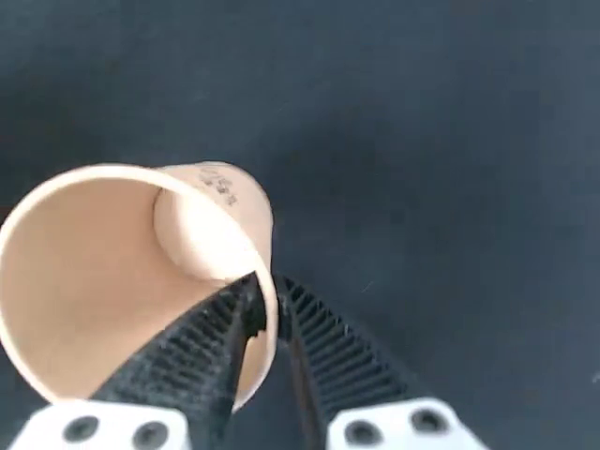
The photo places the spot at (359,219) at a depth of 299 millimetres.
Checking the spot at (429,348) against the spot at (453,426), the farther from the camera turns out to be the spot at (429,348).
From where the picture was taken, the spot at (346,258) is about 298 millimetres away.
From the viewpoint of this photo, the spot at (593,48) is 304 millimetres away.
The depth at the spot at (576,207) is 318 millimetres.
In camera coordinates, the spot at (596,272) has a depth of 325 millimetres.
